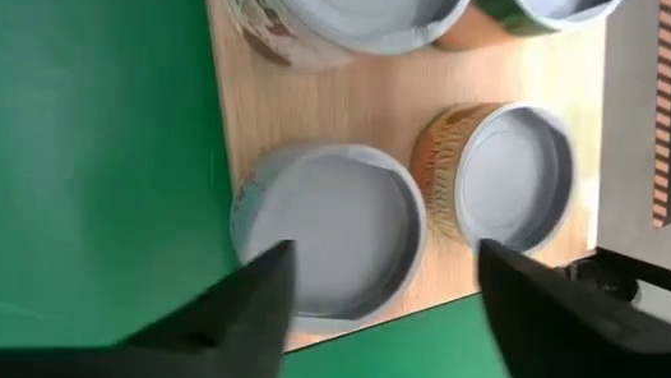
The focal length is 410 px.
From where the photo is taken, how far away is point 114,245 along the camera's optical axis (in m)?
0.19

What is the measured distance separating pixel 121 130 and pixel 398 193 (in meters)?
0.12

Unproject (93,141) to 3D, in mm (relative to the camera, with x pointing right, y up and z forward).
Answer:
(-99, 20, 177)

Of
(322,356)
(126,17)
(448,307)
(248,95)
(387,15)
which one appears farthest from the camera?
(448,307)

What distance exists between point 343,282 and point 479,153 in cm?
7.2

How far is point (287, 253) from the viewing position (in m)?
0.10

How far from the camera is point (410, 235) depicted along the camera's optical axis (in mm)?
154

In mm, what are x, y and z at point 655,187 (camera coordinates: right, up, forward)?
(1311, 8, 1637)

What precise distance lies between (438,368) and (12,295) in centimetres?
22.8

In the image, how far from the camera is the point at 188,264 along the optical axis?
19.9 centimetres

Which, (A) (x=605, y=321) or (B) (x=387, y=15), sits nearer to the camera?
(A) (x=605, y=321)

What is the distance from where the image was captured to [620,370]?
0.06 m

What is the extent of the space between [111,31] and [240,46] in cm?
6.3

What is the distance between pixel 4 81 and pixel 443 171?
0.557 feet

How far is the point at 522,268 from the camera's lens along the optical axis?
0.09 metres

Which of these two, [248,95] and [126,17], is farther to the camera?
[126,17]

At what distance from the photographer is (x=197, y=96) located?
189mm

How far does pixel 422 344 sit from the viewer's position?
25.6 cm

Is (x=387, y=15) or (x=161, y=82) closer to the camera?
(x=387, y=15)

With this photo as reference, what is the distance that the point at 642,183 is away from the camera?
1.61 metres

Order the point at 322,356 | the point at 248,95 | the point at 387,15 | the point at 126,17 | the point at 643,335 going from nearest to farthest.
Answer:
1. the point at 643,335
2. the point at 387,15
3. the point at 248,95
4. the point at 126,17
5. the point at 322,356

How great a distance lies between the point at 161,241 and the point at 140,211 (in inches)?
0.65

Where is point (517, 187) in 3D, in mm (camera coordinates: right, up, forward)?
(76, 1, 170)
